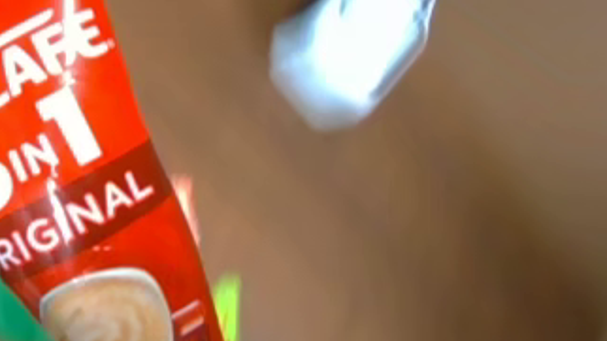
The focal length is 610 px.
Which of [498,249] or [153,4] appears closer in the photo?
[153,4]

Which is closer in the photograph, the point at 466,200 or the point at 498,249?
the point at 466,200

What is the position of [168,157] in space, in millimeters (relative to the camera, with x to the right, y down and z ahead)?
(-104, -10, 463)

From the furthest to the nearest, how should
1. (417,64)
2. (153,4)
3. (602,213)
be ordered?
(602,213) > (417,64) > (153,4)

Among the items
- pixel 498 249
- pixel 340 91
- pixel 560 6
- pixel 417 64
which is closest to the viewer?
pixel 340 91

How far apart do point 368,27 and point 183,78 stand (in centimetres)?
15.9

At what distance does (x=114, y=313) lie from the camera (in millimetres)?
66

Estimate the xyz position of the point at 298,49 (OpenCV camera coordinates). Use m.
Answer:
(-0.006, -0.100, 0.526)

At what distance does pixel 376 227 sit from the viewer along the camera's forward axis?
637 millimetres

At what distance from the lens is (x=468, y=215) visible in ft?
2.485

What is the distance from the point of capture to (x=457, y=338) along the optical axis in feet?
2.432

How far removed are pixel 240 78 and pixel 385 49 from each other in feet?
0.411

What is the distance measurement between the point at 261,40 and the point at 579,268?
2.202 ft

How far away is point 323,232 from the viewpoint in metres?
0.583

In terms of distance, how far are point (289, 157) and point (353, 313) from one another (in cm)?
17.6

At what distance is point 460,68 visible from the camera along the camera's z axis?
0.738m

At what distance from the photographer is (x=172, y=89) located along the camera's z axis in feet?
1.533

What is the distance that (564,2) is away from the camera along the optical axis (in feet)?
1.996

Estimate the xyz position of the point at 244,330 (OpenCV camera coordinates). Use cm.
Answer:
(-5.1, 13.7, 51.3)

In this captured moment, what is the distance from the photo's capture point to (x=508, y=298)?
0.821 m

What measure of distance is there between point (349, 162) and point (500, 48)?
21.5cm

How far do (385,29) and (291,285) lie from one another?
23.5 centimetres

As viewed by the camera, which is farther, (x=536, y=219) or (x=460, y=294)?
(x=536, y=219)
